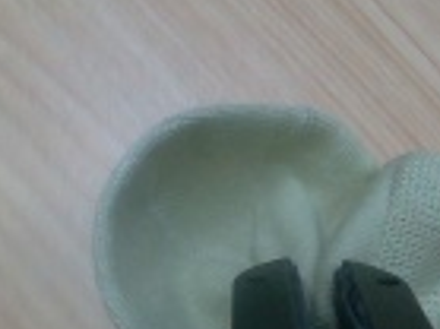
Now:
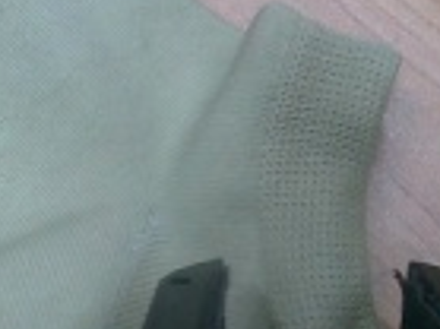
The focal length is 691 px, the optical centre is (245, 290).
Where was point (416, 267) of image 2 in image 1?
on the gripper
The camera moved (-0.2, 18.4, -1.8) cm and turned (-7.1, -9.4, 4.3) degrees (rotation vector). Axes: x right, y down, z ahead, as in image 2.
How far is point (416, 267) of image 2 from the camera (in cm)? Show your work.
Match in image 1: it moves with the camera, so can't triangulate
Estimated depth ~ 9.7 cm
